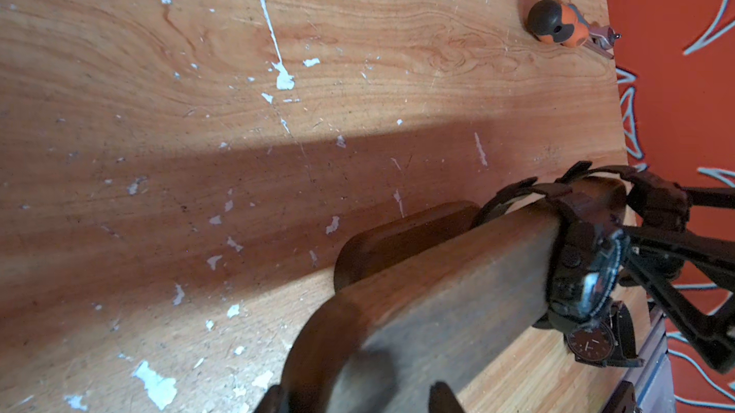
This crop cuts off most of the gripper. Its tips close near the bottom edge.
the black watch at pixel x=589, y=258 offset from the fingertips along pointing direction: 6.4 centimeters.
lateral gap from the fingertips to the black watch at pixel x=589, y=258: 10.3 centimeters to the right.
